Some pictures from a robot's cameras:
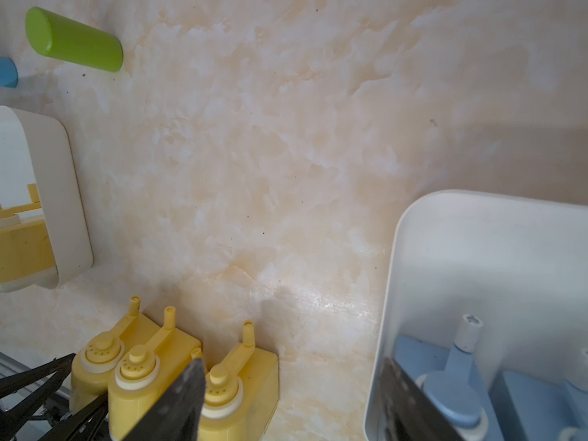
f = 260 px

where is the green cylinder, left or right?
left
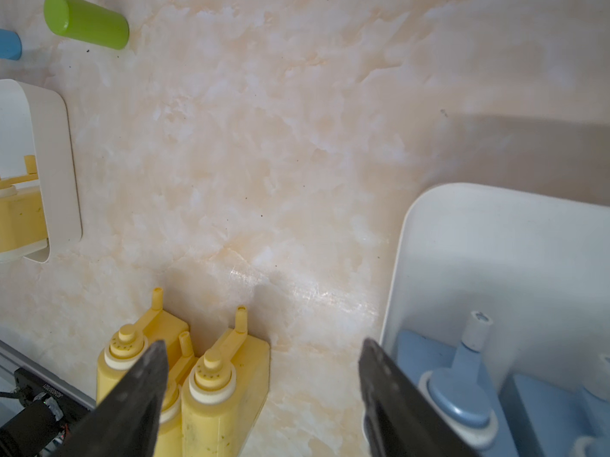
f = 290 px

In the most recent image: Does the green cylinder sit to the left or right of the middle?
left
